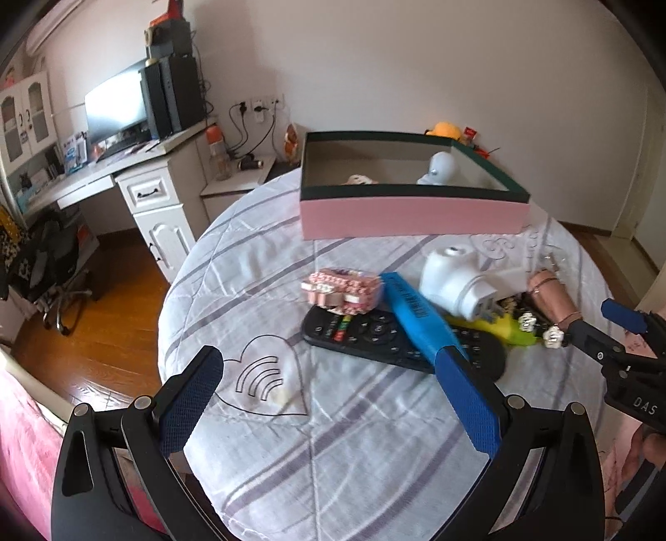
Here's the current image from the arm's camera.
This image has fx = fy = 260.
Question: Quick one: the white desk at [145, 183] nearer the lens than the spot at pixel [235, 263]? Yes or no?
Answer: no

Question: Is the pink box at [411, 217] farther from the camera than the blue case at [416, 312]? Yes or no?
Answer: yes

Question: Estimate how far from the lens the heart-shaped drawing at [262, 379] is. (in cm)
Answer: 15.4

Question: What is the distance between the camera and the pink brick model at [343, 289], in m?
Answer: 0.164

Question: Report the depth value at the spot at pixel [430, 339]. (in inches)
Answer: 5.5

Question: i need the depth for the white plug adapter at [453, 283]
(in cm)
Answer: 15.8

